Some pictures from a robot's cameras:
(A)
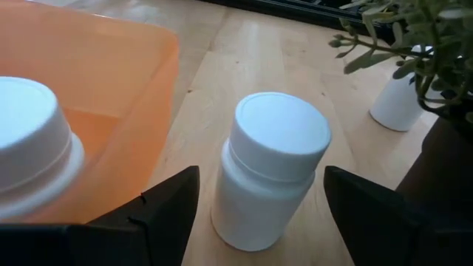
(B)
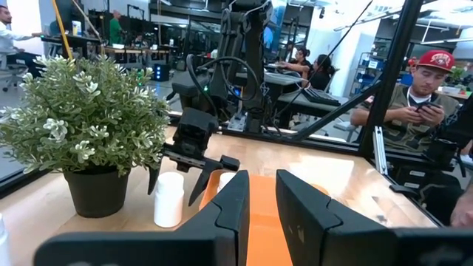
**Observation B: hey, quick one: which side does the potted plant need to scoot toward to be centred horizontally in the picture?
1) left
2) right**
2

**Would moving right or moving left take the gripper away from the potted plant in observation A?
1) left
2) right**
1

